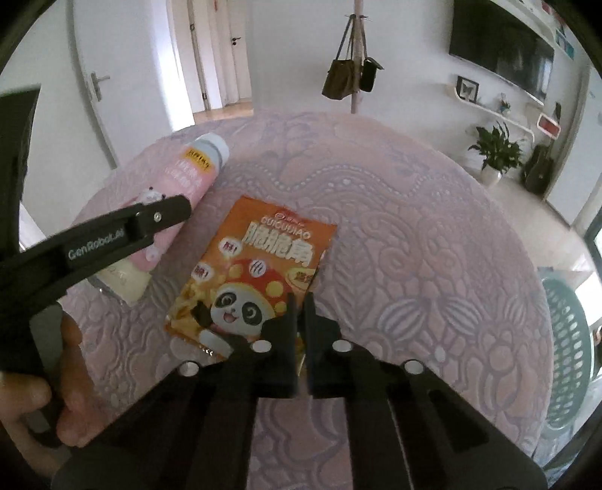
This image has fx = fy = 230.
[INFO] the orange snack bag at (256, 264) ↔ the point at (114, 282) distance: 8.1 cm.
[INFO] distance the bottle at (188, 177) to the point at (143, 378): 13.9 cm.
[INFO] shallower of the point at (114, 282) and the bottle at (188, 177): The point at (114, 282).
